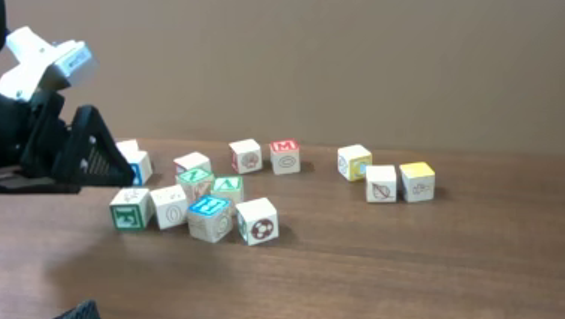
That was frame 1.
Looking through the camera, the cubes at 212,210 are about forty-six centimetres away.
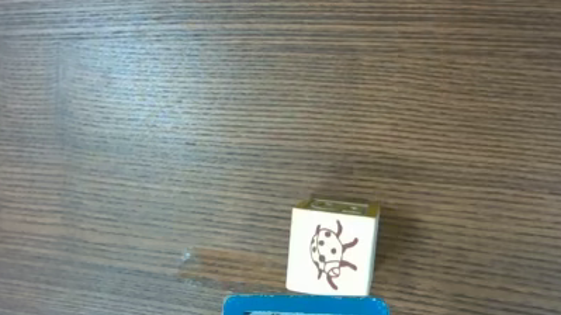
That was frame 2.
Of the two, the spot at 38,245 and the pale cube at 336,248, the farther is the spot at 38,245.
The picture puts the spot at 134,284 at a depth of twenty-one centimetres.
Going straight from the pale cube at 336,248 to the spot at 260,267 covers five centimetres.
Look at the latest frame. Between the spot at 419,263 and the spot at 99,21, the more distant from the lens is the spot at 99,21.
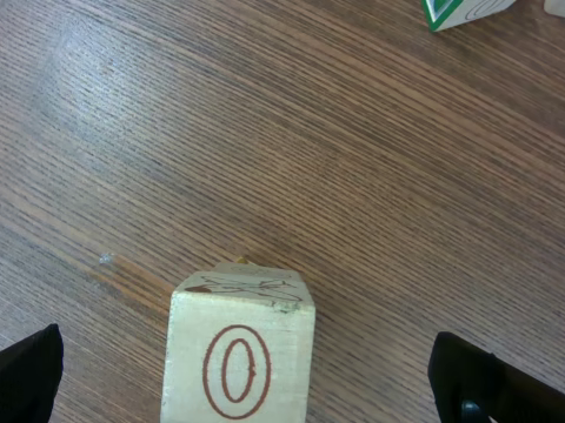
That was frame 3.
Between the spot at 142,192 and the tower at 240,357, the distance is eleven centimetres.
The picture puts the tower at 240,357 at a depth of eight centimetres.
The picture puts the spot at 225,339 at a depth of eight centimetres.
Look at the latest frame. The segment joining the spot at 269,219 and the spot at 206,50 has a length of eight centimetres.
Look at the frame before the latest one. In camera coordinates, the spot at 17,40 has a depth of twenty-two centimetres.
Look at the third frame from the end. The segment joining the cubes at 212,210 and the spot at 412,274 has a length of nineteen centimetres.
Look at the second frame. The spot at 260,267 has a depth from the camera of twenty centimetres.
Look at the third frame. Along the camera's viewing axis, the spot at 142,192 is seventeen centimetres out.
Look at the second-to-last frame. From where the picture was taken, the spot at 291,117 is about nineteen centimetres away.
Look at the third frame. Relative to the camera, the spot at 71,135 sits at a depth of seventeen centimetres.
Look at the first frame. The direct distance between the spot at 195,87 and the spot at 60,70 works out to twenty-six centimetres.
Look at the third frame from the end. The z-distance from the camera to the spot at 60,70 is forty-one centimetres.
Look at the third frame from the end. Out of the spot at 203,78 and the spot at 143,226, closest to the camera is the spot at 143,226.
